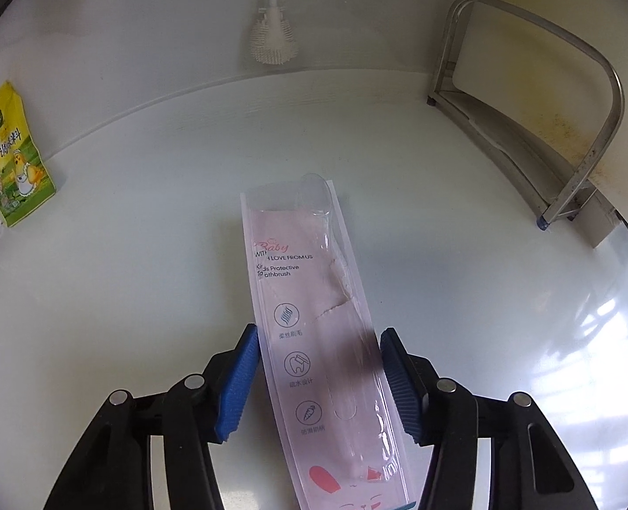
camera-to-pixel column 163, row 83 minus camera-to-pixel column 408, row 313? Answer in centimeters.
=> 6.0
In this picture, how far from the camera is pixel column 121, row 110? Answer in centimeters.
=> 20.3
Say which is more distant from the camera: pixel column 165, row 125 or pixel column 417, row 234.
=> pixel column 165, row 125
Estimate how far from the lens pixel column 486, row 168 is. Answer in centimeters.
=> 21.8
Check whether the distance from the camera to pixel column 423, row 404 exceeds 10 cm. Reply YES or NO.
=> NO
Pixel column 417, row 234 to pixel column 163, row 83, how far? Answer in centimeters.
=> 27.8
